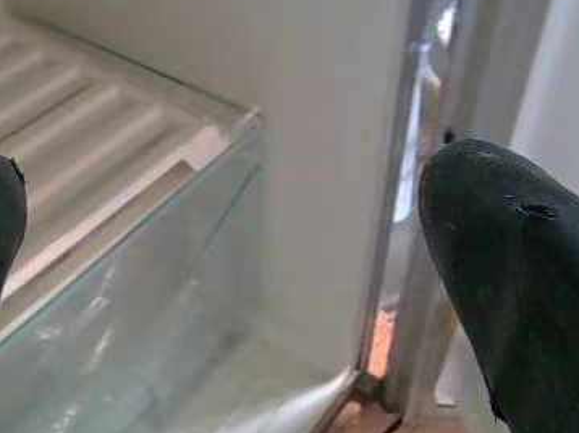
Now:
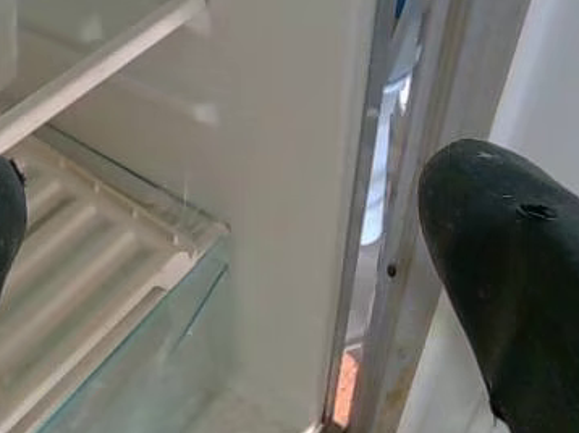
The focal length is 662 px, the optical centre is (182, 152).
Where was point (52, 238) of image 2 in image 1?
[69, 117]
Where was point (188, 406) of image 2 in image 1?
[210, 340]
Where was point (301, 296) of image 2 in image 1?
[341, 195]
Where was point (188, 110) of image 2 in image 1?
out of view
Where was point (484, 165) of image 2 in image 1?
on the gripper
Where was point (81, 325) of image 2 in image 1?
[99, 194]
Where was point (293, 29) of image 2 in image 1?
out of view
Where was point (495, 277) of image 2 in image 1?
on the gripper
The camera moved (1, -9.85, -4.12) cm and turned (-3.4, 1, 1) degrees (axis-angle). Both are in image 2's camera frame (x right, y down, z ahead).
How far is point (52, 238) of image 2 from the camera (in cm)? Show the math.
Same point in image 1: (69, 117)
Lens distortion: small
With the camera's turn undone = (69, 117) rotated by (3.4, -1, -1) degrees = (56, 79)
Shift in y = 79 − 238 = -159 px
Pixels from centre = 79 − 152 = -73 px
Depth = (focal length × move down − pixels from centre × move ahead) ÷ shift = (662 × (-9.85) − (-73) × (-4.12)) ÷ (-159) = (-6520.7 − 300.76) ÷ (-159) = -6821.46 ÷ (-159) = 42.9 cm
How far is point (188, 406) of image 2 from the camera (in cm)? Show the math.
Same point in image 1: (210, 340)
Lens distortion: small
With the camera's turn undone = (210, 340) rotated by (3.4, -1, -1) degrees = (201, 298)
Shift in y = 298 − 406 = -108 px
Pixels from centre = 298 − 152 = 146 px
Depth = (focal length × move down − pixels from centre × move ahead) ÷ shift = (662 × (-9.85) − 146 × (-4.12)) ÷ (-108) = (-6520.7 − (-601.52)) ÷ (-108) = -5919.18 ÷ (-108) = 54.8 cm
